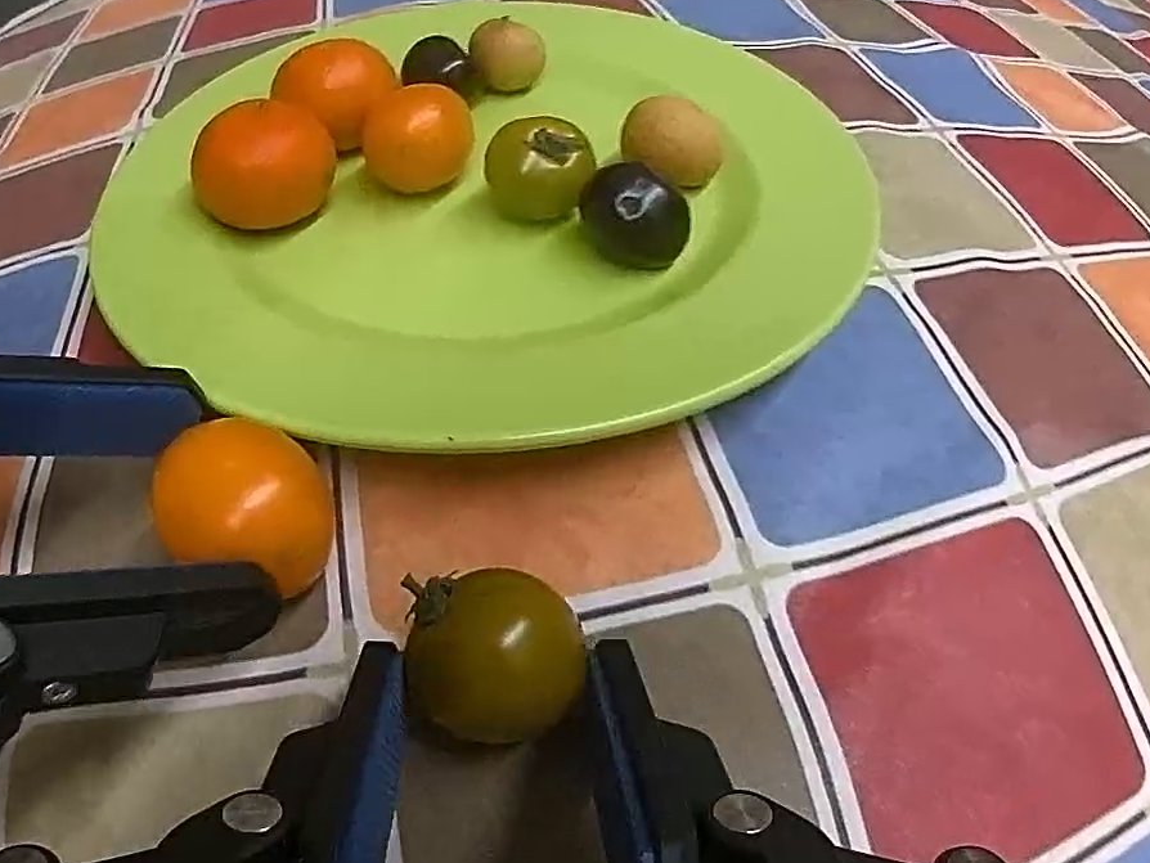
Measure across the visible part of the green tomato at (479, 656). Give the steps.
True size ≈ 2.8 cm
Edge pixels: (404, 658), (585, 655)
Apparent size = √((585 - 404)² + (658 - 655)²) = 181 px
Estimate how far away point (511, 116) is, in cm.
24.7
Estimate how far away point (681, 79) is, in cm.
24.4
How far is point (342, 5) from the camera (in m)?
0.344
